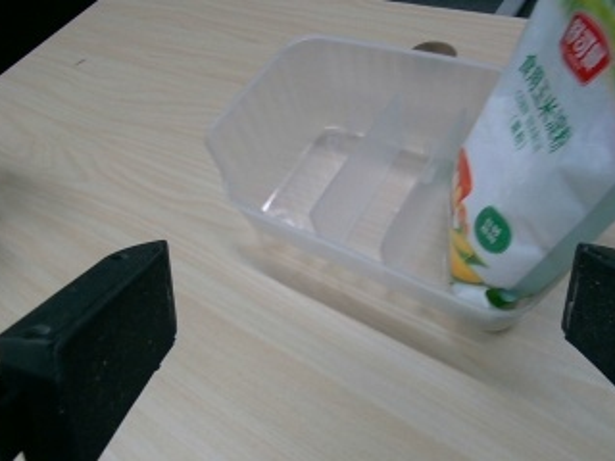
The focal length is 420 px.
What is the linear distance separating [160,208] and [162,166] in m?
0.06

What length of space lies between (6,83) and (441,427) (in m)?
0.67

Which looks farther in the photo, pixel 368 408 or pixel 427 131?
pixel 427 131

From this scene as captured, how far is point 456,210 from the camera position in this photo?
24.2 centimetres

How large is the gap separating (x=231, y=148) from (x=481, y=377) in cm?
23.0

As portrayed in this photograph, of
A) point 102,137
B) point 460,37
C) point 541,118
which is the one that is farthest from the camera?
point 102,137

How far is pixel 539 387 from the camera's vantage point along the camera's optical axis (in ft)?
0.78

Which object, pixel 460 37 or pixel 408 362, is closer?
pixel 408 362

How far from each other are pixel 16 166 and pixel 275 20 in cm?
34.6

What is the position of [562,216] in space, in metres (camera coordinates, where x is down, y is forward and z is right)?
(-0.006, 0.175, 0.111)

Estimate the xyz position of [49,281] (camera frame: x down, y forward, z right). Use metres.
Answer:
(0.044, 0.374, -0.225)

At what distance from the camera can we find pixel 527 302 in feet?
0.73

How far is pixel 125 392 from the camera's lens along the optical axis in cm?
7.5

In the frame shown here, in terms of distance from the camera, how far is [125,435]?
0.28m

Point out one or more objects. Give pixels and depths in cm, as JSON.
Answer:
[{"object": "bin", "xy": [310, 123], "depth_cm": 37.8}]

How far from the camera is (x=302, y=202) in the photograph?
1.166 ft

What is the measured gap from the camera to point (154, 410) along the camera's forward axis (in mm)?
288

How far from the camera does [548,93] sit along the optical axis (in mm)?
181
